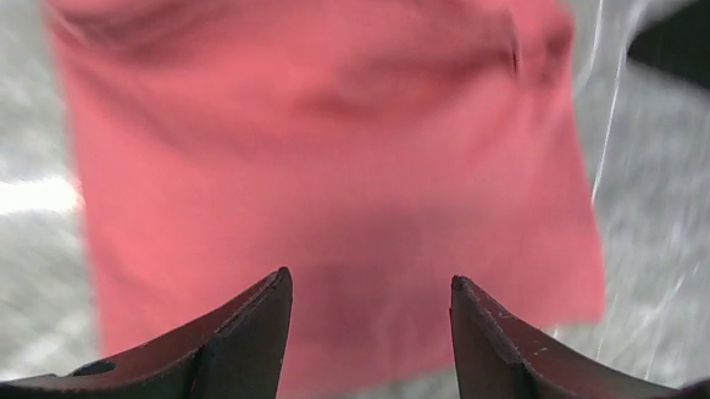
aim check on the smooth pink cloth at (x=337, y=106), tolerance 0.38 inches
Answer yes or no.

no

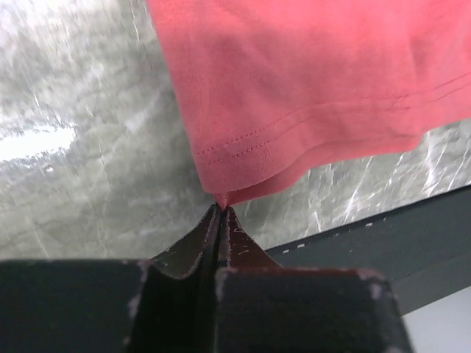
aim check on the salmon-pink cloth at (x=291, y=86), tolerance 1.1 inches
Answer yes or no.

no

